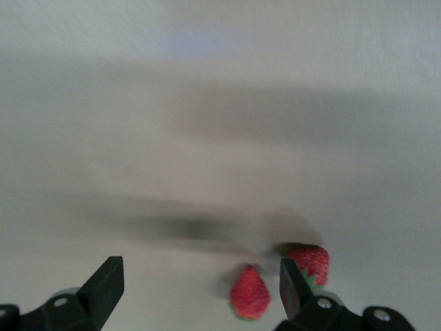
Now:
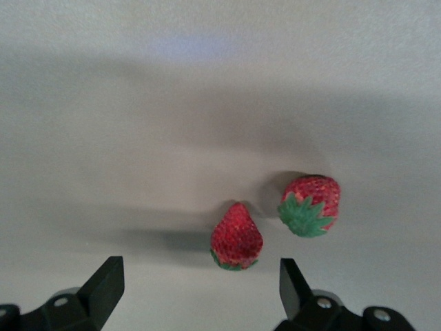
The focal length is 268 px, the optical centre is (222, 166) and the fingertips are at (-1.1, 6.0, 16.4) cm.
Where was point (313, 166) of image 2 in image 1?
[308, 237]
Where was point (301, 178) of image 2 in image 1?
[299, 250]
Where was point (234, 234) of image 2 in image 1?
[248, 294]
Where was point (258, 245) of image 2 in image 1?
[266, 302]
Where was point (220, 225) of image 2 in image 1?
[236, 285]
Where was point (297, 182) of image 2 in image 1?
[295, 255]
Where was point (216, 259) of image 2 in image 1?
[234, 312]
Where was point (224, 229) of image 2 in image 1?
[240, 290]
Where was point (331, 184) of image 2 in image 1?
[321, 256]
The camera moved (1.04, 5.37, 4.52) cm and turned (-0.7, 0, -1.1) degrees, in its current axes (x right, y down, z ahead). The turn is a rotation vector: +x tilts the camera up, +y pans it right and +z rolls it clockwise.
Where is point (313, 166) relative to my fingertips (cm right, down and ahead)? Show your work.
In image 1: (308, 237)
Lens distortion: small
Without the rotation = (308, 237) rotated by (0.7, 0, 1.1) degrees = (306, 235)
Parallax in y = 235 - 166 = 69 px
Pixels from centre = 235 - 166 = 69 px
Depth = (focal length * move down - pixels from centre * move ahead) / parallax = (268 * 5.37 - 69 * 4.52) / 69 = (1439.16 - 311.88) / 69 = 1127.28 / 69 = 16.3 cm
Right of the camera = (x - centre x) * depth / focal length = (313 - 222) * 16.3 / 268 = 5.5 cm
Down from the camera = (y - centre y) * depth / focal length = (166 - 166) * 16.3 / 268 = 0.0 cm
From the fingertips = (right, down, depth) - fingertips = (5.5, 0.0, 16.3) - (-1.1, 6.0, 16.4) = (6.6, -6.0, -0.1) cm
Would closing now pinch that exact spot? no
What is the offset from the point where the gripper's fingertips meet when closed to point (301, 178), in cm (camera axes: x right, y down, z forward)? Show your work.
In image 1: (299, 250)
Lens distortion: small
Without the rotation = (299, 250) rotated by (0.7, 0, 1.1) degrees = (297, 248)
Parallax in y = 248 - 178 = 70 px
Pixels from centre = 248 - 166 = 82 px
Depth = (focal length * move down - pixels from centre * move ahead) / parallax = (268 * 5.37 - 82 * 4.52) / 70 = (1439.16 - 370.64) / 70 = 1068.52 / 70 = 15.3 cm
Right of the camera = (x - centre x) * depth / focal length = (301 - 222) * 15.3 / 268 = 4.5 cm
Down from the camera = (y - centre y) * depth / focal length = (178 - 166) * 15.3 / 268 = 0.7 cm
From the fingertips = (right, down, depth) - fingertips = (4.5, 0.7, 15.3) - (-1.1, 6.0, 16.4) = (5.6, -5.3, -1.1) cm
Would closing now pinch that exact spot? no
